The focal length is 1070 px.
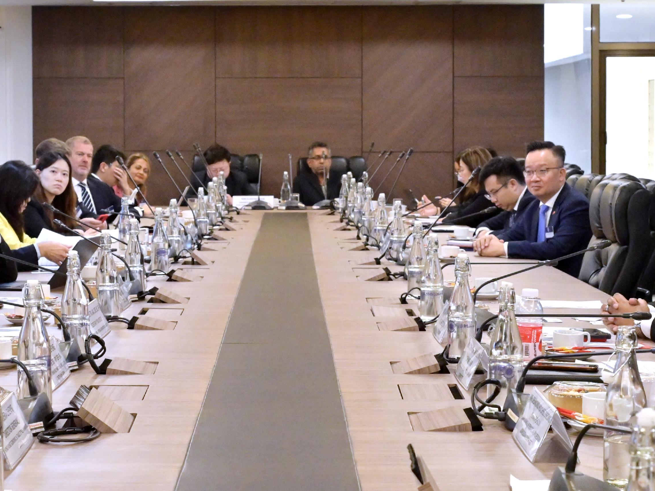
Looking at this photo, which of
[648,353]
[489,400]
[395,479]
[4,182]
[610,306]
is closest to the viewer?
[395,479]

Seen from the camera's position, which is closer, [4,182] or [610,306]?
[610,306]

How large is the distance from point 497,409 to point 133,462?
642 millimetres

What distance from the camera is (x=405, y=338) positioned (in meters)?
2.66

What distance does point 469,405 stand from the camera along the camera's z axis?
1.92m

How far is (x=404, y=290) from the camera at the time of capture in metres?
3.53

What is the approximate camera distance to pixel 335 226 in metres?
6.10

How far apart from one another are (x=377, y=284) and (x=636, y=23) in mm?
7028

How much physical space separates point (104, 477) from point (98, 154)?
6223 millimetres

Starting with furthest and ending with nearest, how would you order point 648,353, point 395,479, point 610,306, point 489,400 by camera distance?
1. point 610,306
2. point 648,353
3. point 489,400
4. point 395,479

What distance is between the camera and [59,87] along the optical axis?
9977mm

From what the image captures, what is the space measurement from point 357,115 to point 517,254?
18.4 ft

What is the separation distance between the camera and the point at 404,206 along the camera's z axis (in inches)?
243

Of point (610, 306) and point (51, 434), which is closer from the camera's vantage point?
point (51, 434)

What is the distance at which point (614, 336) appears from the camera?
2.67m

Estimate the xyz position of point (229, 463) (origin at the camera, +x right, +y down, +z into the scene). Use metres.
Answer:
(-0.15, 0.33, 1.59)

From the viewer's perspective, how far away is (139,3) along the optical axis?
9.59 m

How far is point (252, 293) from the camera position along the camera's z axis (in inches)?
133

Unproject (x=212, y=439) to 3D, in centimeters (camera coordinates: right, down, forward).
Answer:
(-18, 31, 171)

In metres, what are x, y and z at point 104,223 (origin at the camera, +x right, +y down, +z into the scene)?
(-1.26, -0.12, 5.97)

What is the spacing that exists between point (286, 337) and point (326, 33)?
25.6ft

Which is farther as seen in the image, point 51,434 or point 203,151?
point 203,151

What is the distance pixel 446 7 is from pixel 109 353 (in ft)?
26.9
